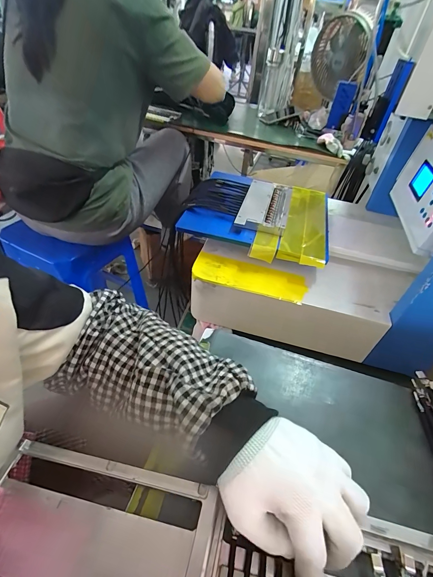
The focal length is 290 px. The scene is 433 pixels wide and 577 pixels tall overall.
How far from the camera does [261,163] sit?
252.3cm

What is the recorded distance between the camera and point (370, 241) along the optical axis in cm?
57.9

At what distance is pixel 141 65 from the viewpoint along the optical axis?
24.96 inches

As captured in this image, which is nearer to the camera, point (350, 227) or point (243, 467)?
point (243, 467)

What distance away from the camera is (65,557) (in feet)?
0.65

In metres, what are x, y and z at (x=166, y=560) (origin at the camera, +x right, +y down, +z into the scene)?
(-0.036, 0.196, 0.193)

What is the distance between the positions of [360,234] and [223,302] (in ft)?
1.08

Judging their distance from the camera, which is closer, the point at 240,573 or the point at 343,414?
the point at 240,573

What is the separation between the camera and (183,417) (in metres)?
0.20

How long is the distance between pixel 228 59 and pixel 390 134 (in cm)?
99.6

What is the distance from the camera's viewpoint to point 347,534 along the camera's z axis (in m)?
0.17

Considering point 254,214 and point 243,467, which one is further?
point 254,214

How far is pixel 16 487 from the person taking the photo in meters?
0.23

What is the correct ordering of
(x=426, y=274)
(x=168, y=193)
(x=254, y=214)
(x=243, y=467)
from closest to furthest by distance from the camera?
(x=243, y=467)
(x=426, y=274)
(x=254, y=214)
(x=168, y=193)

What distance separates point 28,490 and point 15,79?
78.9 cm

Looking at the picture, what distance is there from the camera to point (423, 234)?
0.46m

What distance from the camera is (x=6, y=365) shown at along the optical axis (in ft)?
0.66

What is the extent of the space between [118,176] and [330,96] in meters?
0.80

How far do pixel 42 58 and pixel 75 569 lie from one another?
2.616 feet

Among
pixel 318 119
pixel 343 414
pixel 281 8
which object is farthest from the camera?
pixel 281 8

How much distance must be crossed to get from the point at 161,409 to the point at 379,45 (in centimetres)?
70.4

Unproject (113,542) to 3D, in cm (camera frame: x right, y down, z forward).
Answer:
(-7.8, 19.2, 20.3)

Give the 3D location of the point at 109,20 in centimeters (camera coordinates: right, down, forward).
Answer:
(-21.3, -53.5, 61.5)
